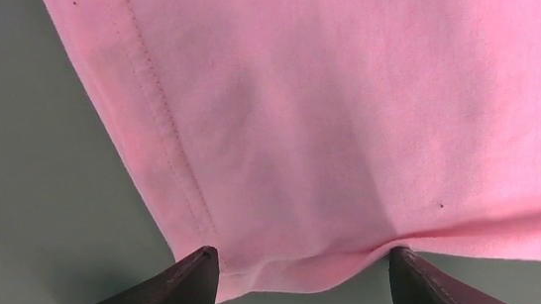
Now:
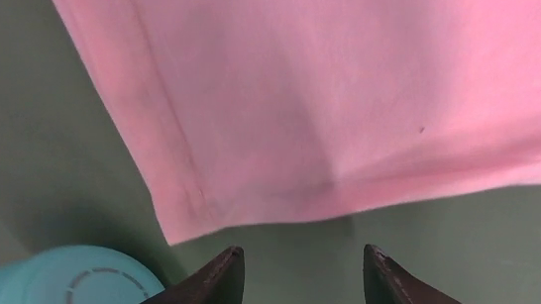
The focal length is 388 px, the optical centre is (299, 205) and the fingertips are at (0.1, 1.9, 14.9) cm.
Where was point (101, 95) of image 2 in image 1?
[129, 172]
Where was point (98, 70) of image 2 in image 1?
[128, 152]
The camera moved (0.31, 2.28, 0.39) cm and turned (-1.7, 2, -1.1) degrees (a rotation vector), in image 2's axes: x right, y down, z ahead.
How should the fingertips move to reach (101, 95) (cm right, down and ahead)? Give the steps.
Same point in image 1: (129, 172)
Lens distortion: small
With the camera's turn undone = (129, 172) rotated by (1.7, -2, 1.1) degrees = (113, 156)
Disparity in y = 156 − 95 = 61 px
Pixels from centre = 156 − 205 = -49 px
Depth = (focal length × move down − pixels from centre × move ahead) ÷ disparity = (388 × 2.28 − (-49) × 0.39) ÷ 61 = (884.64 − (-19.11)) ÷ 61 = 903.75 ÷ 61 = 14.8 cm
Right of the camera = (x − centre x) × depth ÷ focal length = (101 − 299) × 14.8 ÷ 388 = -7.6 cm
Down from the camera = (y − centre y) × depth ÷ focal length = (95 − 205) × 14.8 ÷ 388 = -4.2 cm
From the fingertips = (right, down, depth) − fingertips = (-7.6, -4.2, 14.8) − (0.1, 1.9, 14.9) = (-7.7, -6.1, -0.1) cm
Between the fingers? no
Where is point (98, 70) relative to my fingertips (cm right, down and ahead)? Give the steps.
Same point in image 1: (128, 152)
Lens distortion: small
With the camera's turn undone = (128, 152) rotated by (1.7, -2, 1.1) degrees = (112, 136)
Disparity in y = 136 − 70 = 66 px
Pixels from centre = 136 − 205 = -69 px
Depth = (focal length × move down − pixels from centre × move ahead) ÷ disparity = (388 × 2.28 − (-69) × 0.39) ÷ 66 = (884.64 − (-26.91)) ÷ 66 = 911.55 ÷ 66 = 13.8 cm
Right of the camera = (x − centre x) × depth ÷ focal length = (98 − 299) × 13.8 ÷ 388 = -7.1 cm
Down from the camera = (y − centre y) × depth ÷ focal length = (70 − 205) × 13.8 ÷ 388 = -4.8 cm
From the fingertips = (right, down, depth) − fingertips = (-7.1, -4.8, 13.8) − (0.1, 1.9, 14.9) = (-7.2, -6.7, -1.1) cm
Between the fingers? no
